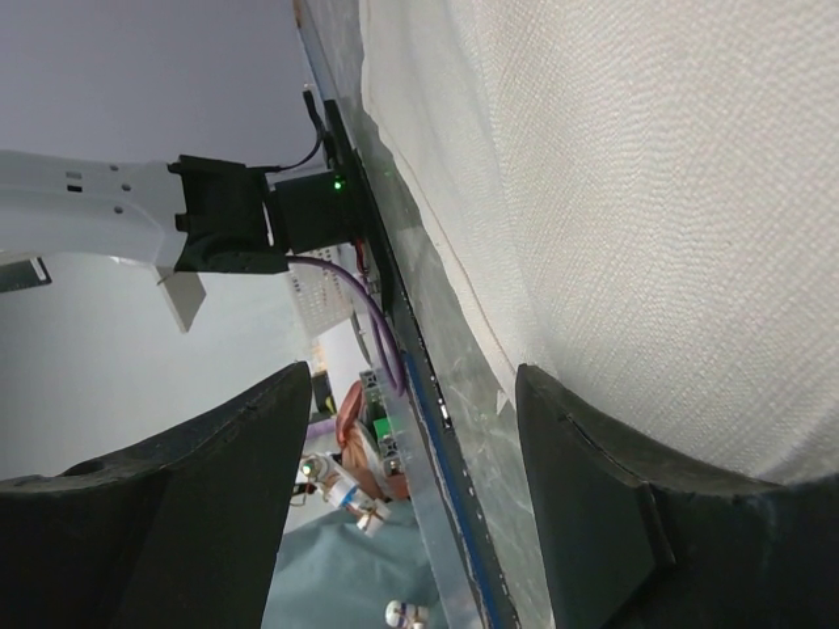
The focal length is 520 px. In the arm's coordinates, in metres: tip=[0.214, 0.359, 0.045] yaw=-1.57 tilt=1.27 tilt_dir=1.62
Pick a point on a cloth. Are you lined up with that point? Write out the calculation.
Cloth: pixel (619, 167)
Going straight down, the gripper lands at: (513, 348)
Offset right in the image ≈ 0.015 m
Offset up in the image ≈ 0.076 m
Image right, in the arm's axes = (cos(yaw), sin(yaw)) = (cos(-1.57), sin(-1.57)) = (0.001, -1.000)
Image up, in the arm's axes = (-sin(yaw), cos(yaw)) = (1.000, 0.001)
Move = offset right * image right + offset up * image up = 0.015 * (0.001, -1.000) + 0.076 * (1.000, 0.001) = (0.076, -0.015) m
Target = tip + move = (0.214, 0.359) + (0.076, -0.015) = (0.290, 0.344) m
Distance to move = sqrt(0.076^2 + (-0.015)^2) = 0.077 m
Lined up (within 0.02 m)? 0.077 >= 0.02, so no
